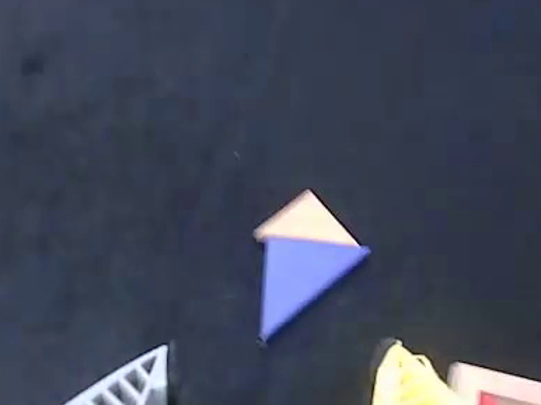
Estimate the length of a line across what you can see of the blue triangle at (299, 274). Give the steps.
Actual size ≈ 3.5 cm
Edge pixels: (269, 238), (317, 296)
Size in pixels = sqrt((317 - 269)^2 + (296 - 238)^2) = 75 px
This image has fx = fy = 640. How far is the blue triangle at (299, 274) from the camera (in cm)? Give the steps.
Distance from the camera = focal length * actual size / size in pixels = 640 * 3.5 / 75 = 29.9 cm
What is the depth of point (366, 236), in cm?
30.8
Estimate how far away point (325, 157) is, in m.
0.32
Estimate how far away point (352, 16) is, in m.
0.35
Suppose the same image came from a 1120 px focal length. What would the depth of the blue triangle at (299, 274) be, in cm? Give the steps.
Distance from the camera = focal length * actual size / size in pixels = 1120 * 3.5 / 75 = 52.3 cm
